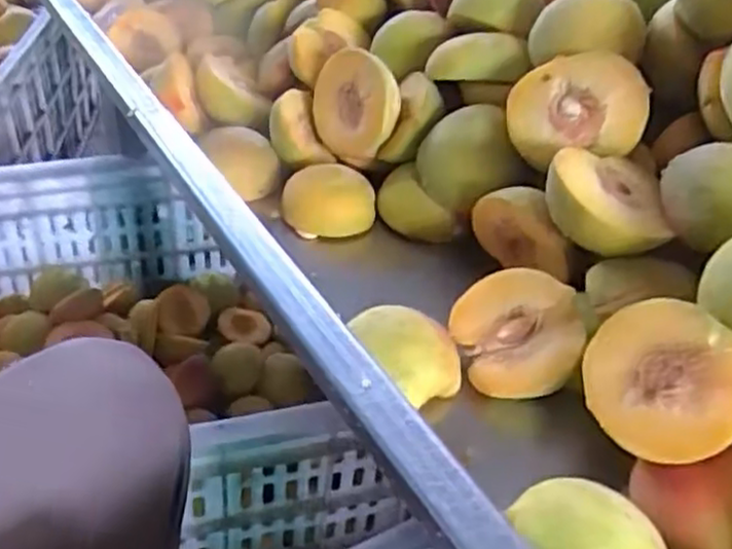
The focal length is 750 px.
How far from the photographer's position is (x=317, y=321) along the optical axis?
322 mm

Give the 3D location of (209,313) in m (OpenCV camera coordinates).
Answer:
(-0.163, 0.039, 0.758)

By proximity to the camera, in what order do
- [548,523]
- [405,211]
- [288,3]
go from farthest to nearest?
1. [288,3]
2. [405,211]
3. [548,523]

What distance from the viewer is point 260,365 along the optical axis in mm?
740

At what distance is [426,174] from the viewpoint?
0.44m

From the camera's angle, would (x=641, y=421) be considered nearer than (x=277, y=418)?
Yes

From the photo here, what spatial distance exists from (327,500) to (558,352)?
29.6 centimetres

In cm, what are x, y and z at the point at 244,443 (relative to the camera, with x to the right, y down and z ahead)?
(-8.2, 11.2, 49.7)

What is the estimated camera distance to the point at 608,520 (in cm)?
29.5

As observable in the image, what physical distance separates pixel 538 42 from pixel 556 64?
0.106 feet

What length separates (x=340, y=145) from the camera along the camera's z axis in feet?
1.53

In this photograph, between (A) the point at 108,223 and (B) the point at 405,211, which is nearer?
(B) the point at 405,211

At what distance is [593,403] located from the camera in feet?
1.07

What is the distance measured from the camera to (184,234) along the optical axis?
76.4 centimetres

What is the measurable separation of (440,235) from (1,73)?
642mm

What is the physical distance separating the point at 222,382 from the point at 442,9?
1.327 feet

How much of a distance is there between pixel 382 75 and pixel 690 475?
257 millimetres

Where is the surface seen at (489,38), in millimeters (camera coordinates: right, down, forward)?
(73, -142, 451)

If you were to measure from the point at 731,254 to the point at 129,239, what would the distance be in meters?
0.57

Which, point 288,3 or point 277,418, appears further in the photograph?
point 288,3

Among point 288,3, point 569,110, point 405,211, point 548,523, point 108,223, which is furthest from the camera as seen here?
point 108,223

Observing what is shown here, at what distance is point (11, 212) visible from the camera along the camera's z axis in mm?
674

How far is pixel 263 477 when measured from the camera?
0.55 m
